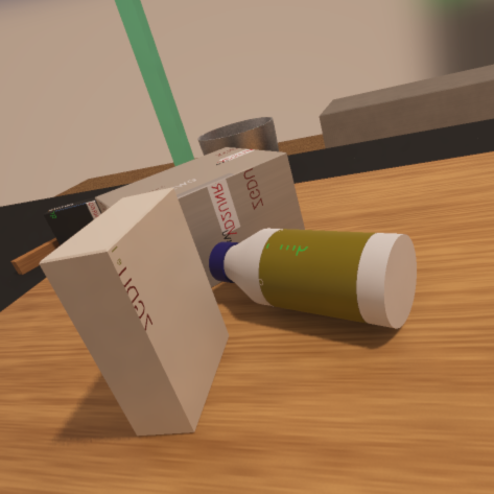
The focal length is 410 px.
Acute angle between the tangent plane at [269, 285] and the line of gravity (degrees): 8
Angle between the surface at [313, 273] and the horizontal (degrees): 57
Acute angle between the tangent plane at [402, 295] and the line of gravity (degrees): 0
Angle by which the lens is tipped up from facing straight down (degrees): 66
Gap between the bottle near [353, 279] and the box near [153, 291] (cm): 2
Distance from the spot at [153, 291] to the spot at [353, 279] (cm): 10
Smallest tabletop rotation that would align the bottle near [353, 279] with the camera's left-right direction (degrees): 38
